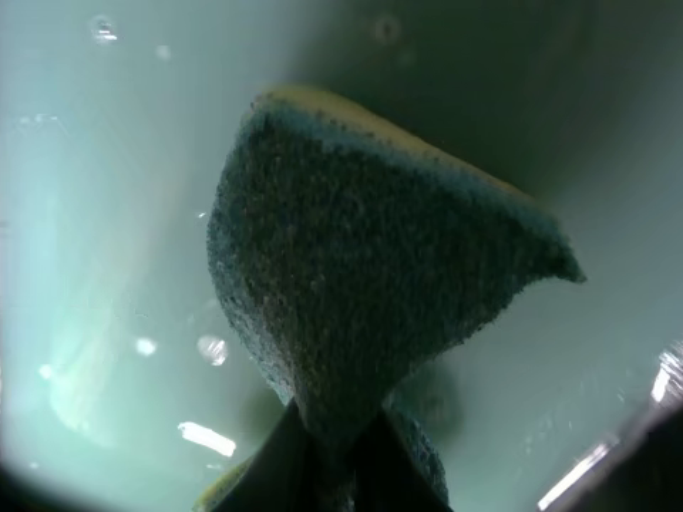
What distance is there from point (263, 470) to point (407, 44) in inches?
2.85

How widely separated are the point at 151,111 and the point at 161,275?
0.132ft

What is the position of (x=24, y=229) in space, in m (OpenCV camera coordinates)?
(-0.080, -0.007, 0.114)

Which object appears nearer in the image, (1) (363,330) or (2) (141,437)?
(1) (363,330)

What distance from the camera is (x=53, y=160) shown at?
0.338 ft

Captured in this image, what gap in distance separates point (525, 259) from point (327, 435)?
43 millimetres

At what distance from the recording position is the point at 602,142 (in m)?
0.084

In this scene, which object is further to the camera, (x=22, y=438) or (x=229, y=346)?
(x=22, y=438)

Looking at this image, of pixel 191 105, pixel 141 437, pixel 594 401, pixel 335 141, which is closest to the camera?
pixel 335 141

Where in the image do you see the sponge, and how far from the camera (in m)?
(372,270), 0.072 m

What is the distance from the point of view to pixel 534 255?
0.075m

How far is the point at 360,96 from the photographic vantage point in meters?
0.086

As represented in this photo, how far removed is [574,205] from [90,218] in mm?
107

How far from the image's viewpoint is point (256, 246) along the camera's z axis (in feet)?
0.249

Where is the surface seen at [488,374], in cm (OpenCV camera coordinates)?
(3.6, 2.9, 11.3)

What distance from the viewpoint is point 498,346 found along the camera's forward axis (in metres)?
0.109

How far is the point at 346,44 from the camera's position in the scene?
8.2cm

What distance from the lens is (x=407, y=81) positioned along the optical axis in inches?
3.31
